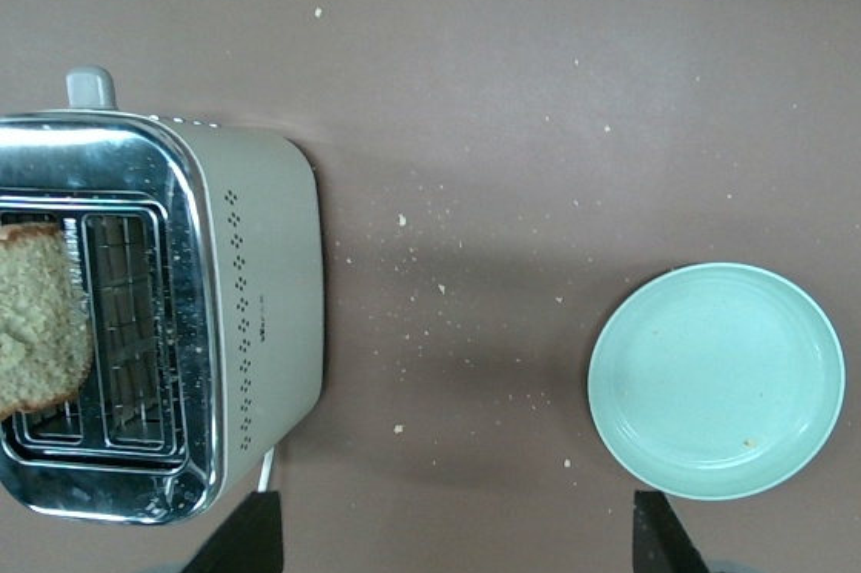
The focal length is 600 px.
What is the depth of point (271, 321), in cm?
40.6
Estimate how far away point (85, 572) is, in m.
0.595
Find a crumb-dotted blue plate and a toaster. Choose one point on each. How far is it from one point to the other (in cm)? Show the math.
Crumb-dotted blue plate: at (715, 378), depth ≈ 48.9 cm
Toaster: at (189, 218), depth ≈ 32.4 cm
Offset in the image plane ≈ 36.6 cm
Depth offset = 48.9 - 32.4 = 16.5 cm
Total distance = sqrt(offset in the image plane^2 + depth offset^2) = sqrt(36.6^2 + 16.5^2) = 40.1 cm
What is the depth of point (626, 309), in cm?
48.0
